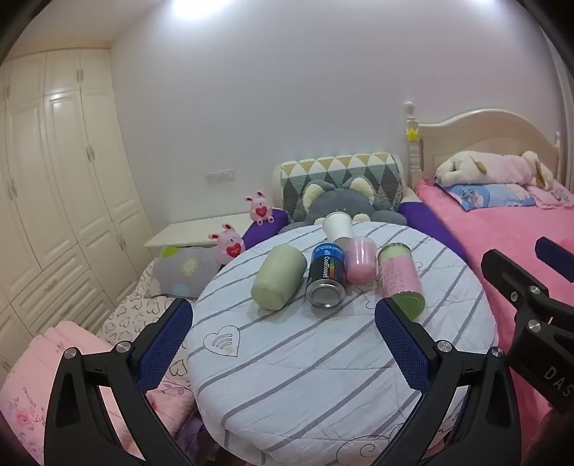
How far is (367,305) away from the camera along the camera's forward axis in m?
0.319

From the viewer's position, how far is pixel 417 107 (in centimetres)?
93.1

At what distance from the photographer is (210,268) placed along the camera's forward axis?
3.513ft

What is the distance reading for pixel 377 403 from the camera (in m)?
0.175

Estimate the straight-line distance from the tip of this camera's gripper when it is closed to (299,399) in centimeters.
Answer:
17.5

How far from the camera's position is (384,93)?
94.7 centimetres

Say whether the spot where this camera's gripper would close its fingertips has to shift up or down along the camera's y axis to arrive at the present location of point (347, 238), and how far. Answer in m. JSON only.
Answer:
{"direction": "up", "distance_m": 0.029}

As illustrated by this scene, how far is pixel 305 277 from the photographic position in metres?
0.417

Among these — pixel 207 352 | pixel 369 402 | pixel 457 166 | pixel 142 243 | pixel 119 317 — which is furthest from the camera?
pixel 142 243

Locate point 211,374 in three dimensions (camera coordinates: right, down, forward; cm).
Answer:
(-9.9, 19.4, 25.3)

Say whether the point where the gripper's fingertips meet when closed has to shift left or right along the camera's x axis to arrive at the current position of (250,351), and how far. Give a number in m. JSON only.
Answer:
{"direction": "left", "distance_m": 0.045}

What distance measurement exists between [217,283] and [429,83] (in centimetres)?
143.4

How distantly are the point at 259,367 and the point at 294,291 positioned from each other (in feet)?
0.478

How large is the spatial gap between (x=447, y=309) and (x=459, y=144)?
1246 mm

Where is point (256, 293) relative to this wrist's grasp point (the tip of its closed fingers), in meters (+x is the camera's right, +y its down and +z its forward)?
(-0.042, 0.059, 0.215)

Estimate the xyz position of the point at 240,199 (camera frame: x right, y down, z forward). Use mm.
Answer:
(-293, -246, 1500)

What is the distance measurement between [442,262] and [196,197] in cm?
159.1

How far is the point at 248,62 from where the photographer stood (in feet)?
3.325

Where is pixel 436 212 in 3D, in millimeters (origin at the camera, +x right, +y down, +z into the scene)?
(707, -107, 838)

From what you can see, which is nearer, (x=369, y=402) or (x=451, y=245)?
(x=369, y=402)

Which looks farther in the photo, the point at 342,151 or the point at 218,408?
the point at 342,151

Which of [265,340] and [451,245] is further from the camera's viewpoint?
[451,245]

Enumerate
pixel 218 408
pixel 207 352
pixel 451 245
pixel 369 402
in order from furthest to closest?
pixel 451 245 → pixel 207 352 → pixel 218 408 → pixel 369 402

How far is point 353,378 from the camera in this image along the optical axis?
8.48 inches

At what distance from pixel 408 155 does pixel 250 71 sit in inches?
41.63

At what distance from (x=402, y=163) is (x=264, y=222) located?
879 millimetres

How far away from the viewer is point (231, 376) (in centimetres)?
24.7
